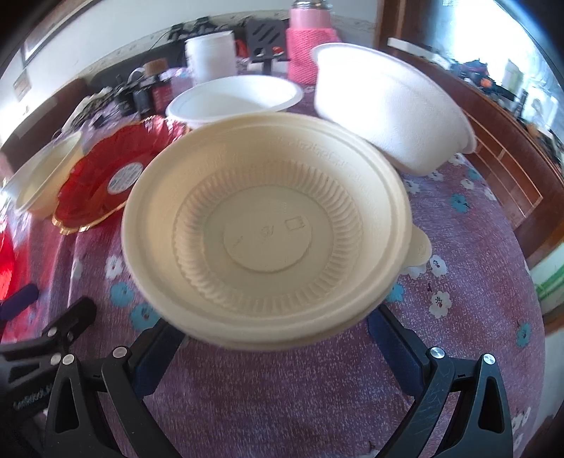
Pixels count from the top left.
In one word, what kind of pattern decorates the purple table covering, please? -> Floral
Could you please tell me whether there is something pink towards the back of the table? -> Yes, there is.
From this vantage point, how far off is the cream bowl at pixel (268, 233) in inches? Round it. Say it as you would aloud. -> five inches
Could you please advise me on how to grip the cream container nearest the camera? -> Grip it gently by the rim, with one finger inside and one outside.
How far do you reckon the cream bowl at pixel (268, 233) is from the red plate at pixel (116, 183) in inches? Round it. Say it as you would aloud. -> seven inches
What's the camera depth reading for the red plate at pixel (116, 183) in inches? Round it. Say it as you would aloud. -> seven inches
